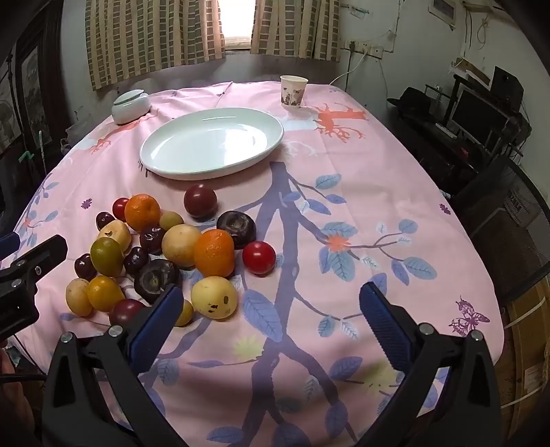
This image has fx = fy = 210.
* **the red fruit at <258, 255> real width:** 3 cm
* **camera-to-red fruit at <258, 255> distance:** 19 cm
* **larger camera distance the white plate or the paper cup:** the paper cup
